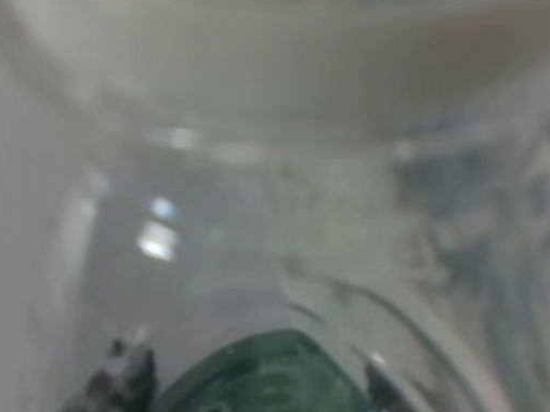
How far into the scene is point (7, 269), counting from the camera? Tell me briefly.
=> 17.5 cm or so.
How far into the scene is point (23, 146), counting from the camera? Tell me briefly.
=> 19.4 cm or so.
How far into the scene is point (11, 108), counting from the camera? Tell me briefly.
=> 20.0 cm or so.
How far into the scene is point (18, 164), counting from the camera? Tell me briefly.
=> 19.1 cm or so.
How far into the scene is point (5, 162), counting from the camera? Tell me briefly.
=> 19.1 cm or so.
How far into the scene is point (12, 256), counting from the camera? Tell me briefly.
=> 17.7 cm or so.
